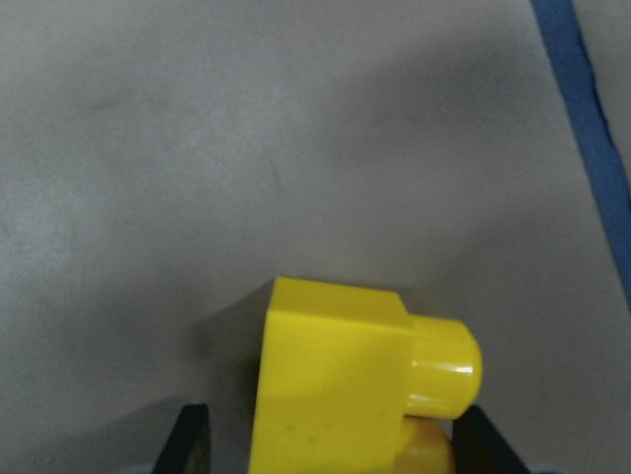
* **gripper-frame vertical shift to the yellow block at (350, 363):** Up by 30 mm
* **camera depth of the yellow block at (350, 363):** 127 mm
